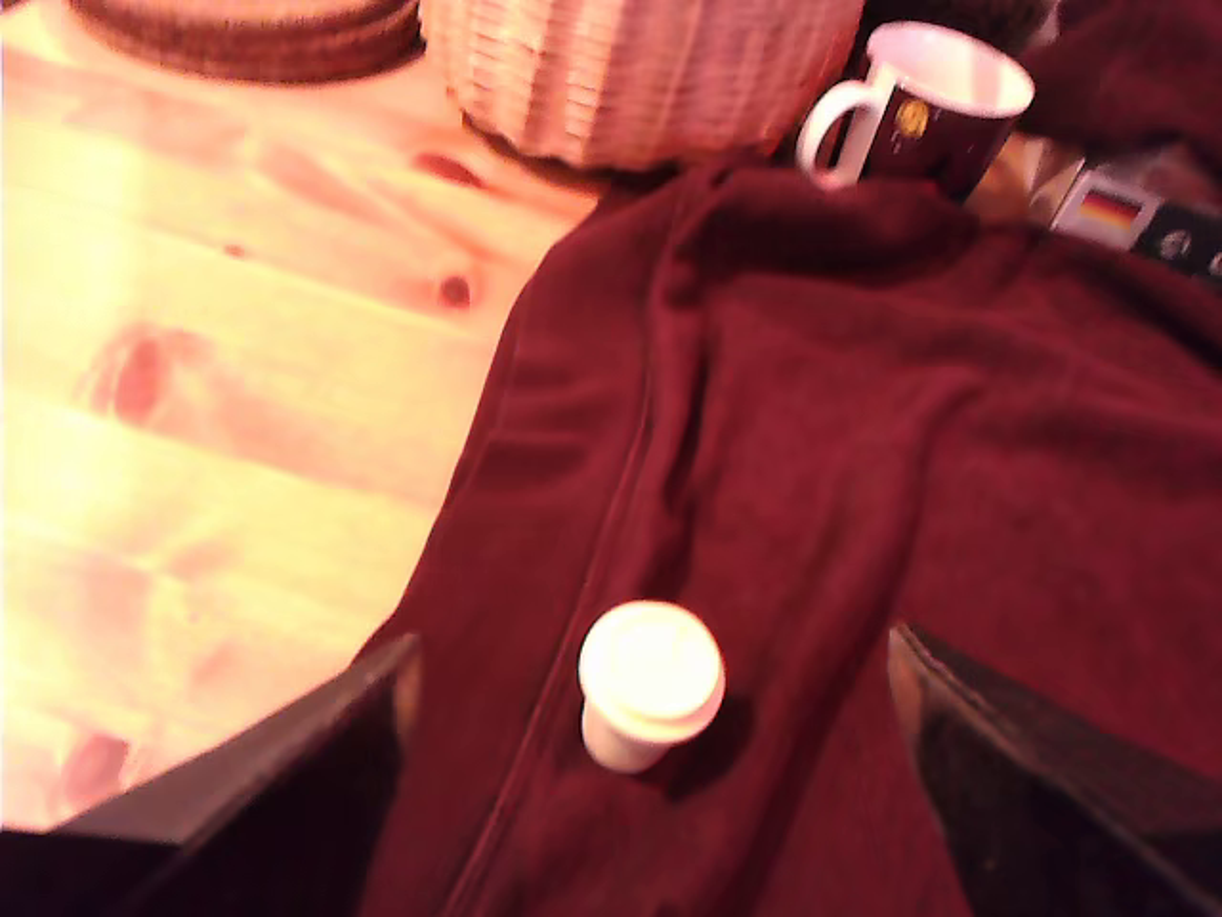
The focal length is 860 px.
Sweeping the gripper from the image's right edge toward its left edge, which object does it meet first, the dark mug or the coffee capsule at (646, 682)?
the dark mug

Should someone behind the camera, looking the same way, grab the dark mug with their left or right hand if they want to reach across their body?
left

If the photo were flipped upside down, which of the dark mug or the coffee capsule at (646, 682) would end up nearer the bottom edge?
the dark mug

